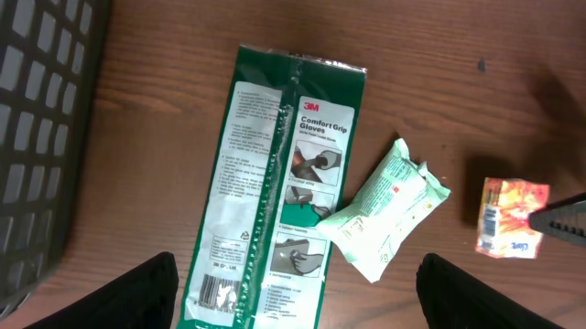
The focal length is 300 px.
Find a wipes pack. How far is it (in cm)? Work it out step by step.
Location: (401, 193)
Edge pixels: (344, 255), (426, 168)
Size in the image = sqrt((426 - 344)**2 + (255 - 168)**2) = 120 px
Real size ~ 12.2 cm
Depth = focal length * real size / size in the image = 300 * 12.2 / 120 = 30.5 cm
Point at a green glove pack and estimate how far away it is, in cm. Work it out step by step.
Location: (255, 286)
Edge pixels: (209, 185), (335, 210)
Size in the image = sqrt((335 - 209)**2 + (210 - 185)**2) = 128 px
Real size ~ 12.6 cm
Depth = focal length * real size / size in the image = 300 * 12.6 / 128 = 29.5 cm
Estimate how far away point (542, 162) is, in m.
0.340
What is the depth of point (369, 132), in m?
0.321
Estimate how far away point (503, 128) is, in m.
0.338
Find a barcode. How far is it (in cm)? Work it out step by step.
Location: (218, 291)
Edge pixels: (200, 289), (236, 298)
Size in the image = sqrt((236 - 200)**2 + (298 - 289)**2) = 37 px
Real size ~ 3.5 cm
Depth = focal length * real size / size in the image = 300 * 3.5 / 37 = 28.4 cm
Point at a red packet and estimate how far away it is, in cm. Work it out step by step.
Location: (514, 196)
Edge pixels: (505, 257), (517, 180)
Size in the image = sqrt((517 - 505)**2 + (257 - 180)**2) = 78 px
Real size ~ 7.3 cm
Depth = focal length * real size / size in the image = 300 * 7.3 / 78 = 28.1 cm
